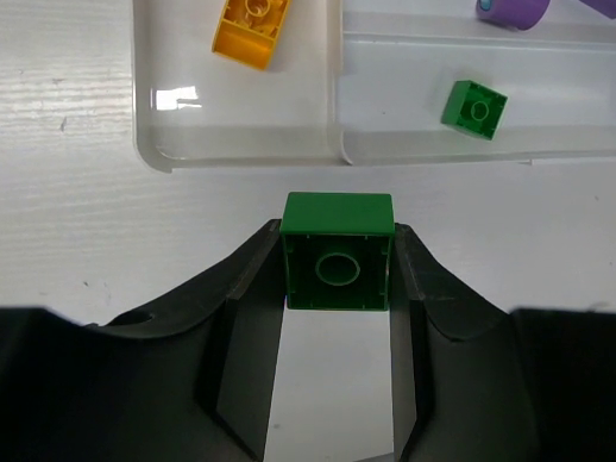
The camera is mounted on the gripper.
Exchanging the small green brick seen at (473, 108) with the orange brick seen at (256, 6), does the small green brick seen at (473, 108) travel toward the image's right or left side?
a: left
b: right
a
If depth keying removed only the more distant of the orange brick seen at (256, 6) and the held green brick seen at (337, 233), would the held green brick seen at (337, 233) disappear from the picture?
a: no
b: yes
a
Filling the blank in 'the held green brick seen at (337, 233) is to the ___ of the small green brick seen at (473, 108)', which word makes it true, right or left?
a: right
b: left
b
